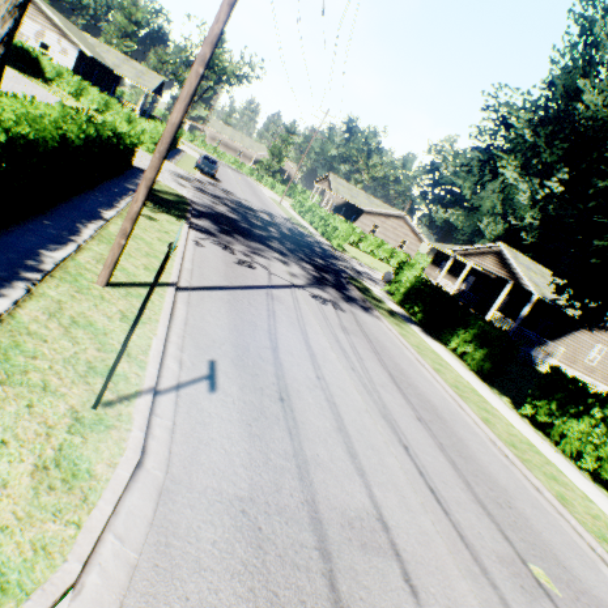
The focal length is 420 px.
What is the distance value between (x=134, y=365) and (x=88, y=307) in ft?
4.80

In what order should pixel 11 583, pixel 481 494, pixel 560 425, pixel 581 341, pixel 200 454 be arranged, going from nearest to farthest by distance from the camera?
1. pixel 11 583
2. pixel 200 454
3. pixel 481 494
4. pixel 560 425
5. pixel 581 341

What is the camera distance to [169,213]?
49.5 feet

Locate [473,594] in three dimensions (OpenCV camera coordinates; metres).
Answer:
(2.06, 3.53, 5.59)

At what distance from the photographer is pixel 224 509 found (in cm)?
459

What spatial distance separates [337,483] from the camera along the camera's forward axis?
612 cm

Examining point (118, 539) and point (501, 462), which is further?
point (501, 462)

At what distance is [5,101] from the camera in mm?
7422

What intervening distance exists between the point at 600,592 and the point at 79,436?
27.3ft

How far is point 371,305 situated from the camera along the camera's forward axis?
19.5 m

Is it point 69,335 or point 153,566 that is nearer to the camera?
point 153,566

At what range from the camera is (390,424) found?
886cm

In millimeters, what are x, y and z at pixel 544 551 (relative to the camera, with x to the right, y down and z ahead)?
(3980, 4076, 7584)

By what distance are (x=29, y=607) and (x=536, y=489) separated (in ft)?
33.3

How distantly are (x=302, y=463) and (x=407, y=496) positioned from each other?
187 cm

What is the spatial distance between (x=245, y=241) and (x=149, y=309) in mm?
11207

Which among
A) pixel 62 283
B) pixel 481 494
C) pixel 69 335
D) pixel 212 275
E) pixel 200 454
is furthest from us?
pixel 212 275

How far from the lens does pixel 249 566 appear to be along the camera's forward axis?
13.6 ft

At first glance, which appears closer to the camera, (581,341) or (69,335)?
(69,335)

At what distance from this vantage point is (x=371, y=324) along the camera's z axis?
16.3m

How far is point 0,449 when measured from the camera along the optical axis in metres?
3.67

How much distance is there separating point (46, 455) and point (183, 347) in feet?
11.2

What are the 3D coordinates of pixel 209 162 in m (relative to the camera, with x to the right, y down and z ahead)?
(-8.30, -12.40, 35.18)
